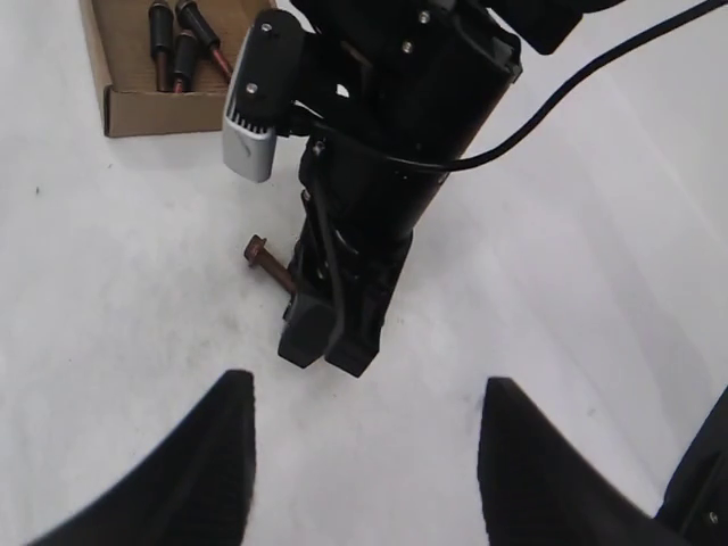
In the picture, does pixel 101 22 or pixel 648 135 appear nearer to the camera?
pixel 101 22

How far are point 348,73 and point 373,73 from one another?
1.4 cm

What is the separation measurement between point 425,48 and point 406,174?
51 mm

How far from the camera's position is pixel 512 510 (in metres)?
0.097

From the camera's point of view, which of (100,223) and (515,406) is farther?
(100,223)

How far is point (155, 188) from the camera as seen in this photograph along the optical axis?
35.2 cm

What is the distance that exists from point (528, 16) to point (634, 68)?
0.467 metres

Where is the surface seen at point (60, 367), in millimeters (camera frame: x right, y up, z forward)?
(-151, -59, 281)

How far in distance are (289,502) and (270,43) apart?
0.229m

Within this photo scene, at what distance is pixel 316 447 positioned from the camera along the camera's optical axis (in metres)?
0.319

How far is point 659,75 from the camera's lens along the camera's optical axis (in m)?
0.593

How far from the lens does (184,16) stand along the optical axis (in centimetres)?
39.9

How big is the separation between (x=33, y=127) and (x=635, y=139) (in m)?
0.556

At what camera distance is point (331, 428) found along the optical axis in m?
0.328

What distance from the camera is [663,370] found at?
45.2 centimetres

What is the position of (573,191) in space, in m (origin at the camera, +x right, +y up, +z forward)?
(0.193, 0.053, 0.521)

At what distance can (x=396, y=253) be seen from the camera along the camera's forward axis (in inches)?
10.59

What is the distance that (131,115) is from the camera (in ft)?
1.125

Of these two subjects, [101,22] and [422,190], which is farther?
[101,22]

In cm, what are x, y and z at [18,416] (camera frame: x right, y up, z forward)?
(-16.1, -7.8, 26.4)

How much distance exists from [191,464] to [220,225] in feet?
0.936

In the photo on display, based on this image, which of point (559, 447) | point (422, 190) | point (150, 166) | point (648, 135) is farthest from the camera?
point (648, 135)

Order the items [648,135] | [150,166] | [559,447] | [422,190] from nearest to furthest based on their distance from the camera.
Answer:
[559,447] < [422,190] < [150,166] < [648,135]
